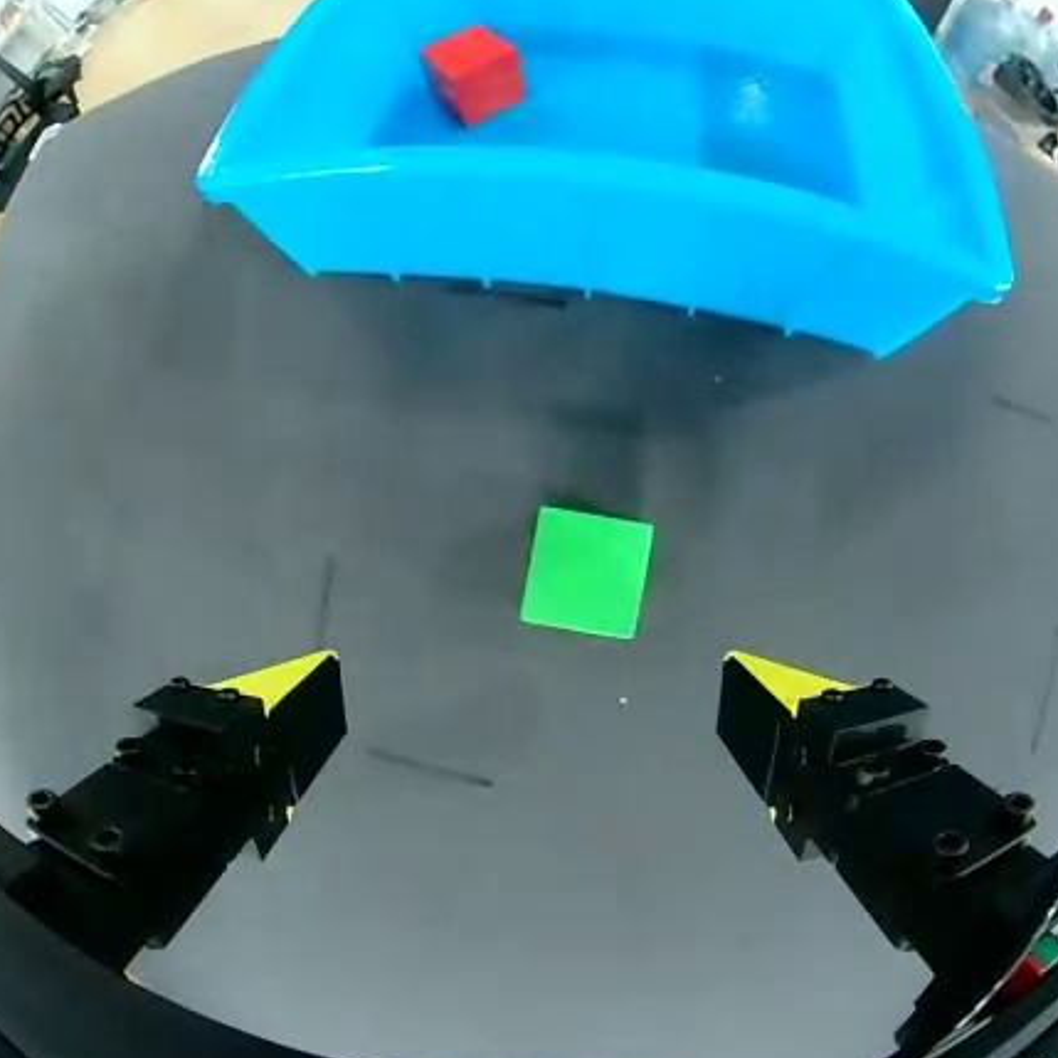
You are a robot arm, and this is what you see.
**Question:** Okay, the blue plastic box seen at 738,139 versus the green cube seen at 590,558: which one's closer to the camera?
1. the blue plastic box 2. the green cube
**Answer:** 2

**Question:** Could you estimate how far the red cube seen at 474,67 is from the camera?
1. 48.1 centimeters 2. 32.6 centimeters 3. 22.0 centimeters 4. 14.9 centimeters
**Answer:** 4

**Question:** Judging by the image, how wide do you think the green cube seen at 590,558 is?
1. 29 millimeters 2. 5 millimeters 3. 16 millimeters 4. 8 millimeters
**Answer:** 1

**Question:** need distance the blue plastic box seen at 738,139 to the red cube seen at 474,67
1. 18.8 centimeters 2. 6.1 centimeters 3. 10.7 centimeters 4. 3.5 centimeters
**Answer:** 3

